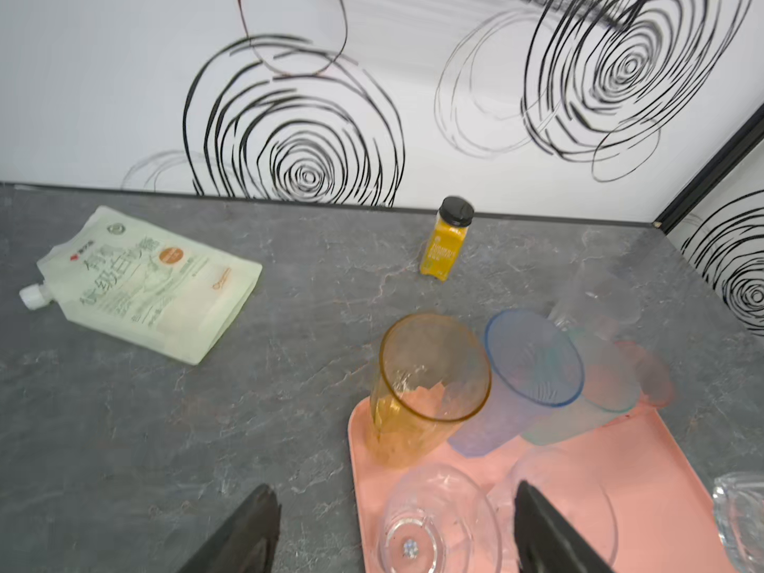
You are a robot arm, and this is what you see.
In the camera's frame, what displacement brings the pale pouch at column 139, row 283 to where the pink tray at column 675, row 568 is? Give left/right, up/down and forward/back. Measure in cm.
Answer: 54.9 right / 26.0 down / 3.8 back
Answer right or left: where is the pink tray at column 675, row 568 relative to the yellow bottle in the photo?
Answer: right
As the frame is displayed, does the pink tray at column 675, row 568 sit down or up from the yellow bottle?
Answer: down
